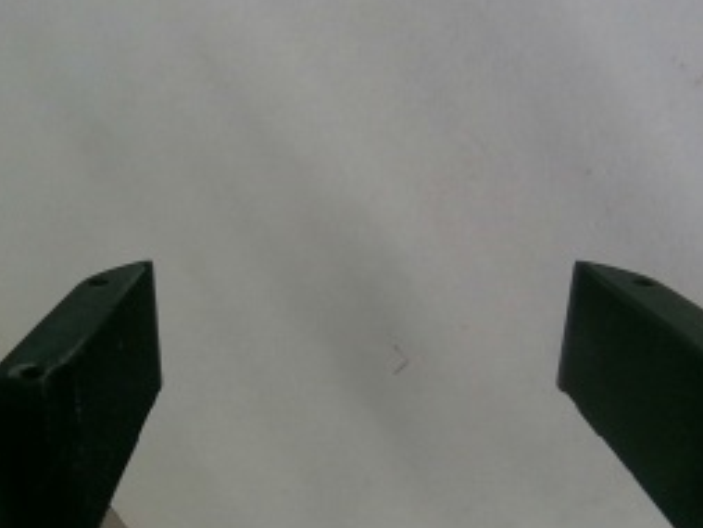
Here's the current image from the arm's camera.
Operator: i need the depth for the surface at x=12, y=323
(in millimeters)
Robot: 180 mm
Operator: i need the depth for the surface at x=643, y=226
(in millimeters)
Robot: 181 mm
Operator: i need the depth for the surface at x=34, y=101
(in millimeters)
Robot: 175 mm
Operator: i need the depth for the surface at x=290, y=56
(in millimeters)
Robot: 175 mm
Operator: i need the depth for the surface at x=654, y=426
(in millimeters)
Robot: 82 mm
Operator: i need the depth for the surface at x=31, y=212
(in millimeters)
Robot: 178 mm
